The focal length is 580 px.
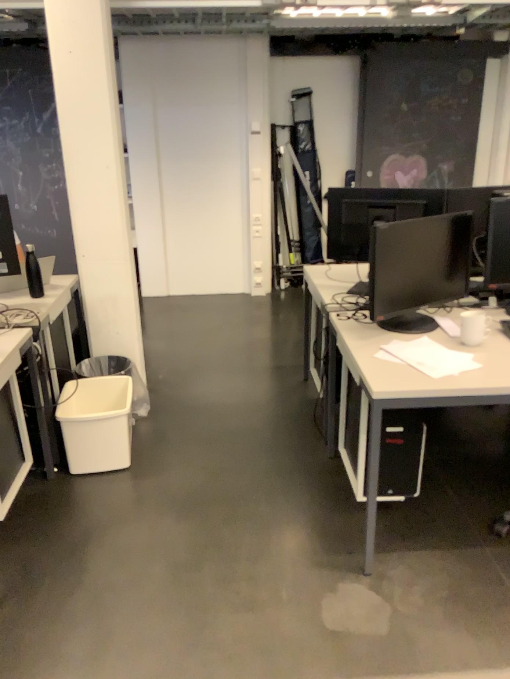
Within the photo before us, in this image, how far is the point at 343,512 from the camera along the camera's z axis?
7.91ft

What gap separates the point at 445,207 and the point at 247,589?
1809 mm

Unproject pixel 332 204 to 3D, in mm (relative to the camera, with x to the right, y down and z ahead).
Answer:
(389, -673, 2895)

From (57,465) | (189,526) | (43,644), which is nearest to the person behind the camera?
(43,644)

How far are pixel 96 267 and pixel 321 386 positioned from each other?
1362mm

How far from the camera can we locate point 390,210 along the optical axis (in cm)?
259

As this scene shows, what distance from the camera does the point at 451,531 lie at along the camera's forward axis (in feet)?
7.49

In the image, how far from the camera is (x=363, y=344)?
217 centimetres

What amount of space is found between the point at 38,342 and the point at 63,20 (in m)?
1.52

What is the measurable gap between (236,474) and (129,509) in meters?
0.51

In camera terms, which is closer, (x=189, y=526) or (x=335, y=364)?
(x=189, y=526)

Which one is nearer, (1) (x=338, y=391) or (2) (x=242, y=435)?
(1) (x=338, y=391)

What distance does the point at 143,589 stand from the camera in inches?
80.3

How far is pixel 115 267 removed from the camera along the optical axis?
318cm

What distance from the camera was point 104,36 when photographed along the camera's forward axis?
2782 mm

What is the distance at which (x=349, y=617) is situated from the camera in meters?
1.91

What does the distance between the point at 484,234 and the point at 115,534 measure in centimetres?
208

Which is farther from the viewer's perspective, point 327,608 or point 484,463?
point 484,463

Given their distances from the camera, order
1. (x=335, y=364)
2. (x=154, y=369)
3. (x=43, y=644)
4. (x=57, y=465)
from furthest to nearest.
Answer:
(x=154, y=369) > (x=57, y=465) > (x=335, y=364) > (x=43, y=644)

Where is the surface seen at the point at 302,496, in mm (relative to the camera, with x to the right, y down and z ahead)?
(206, 675, 2522)

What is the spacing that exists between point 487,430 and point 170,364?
201cm

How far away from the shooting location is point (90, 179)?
2977mm

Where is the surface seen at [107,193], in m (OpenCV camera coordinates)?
(-0.77, -0.76, 3.01)
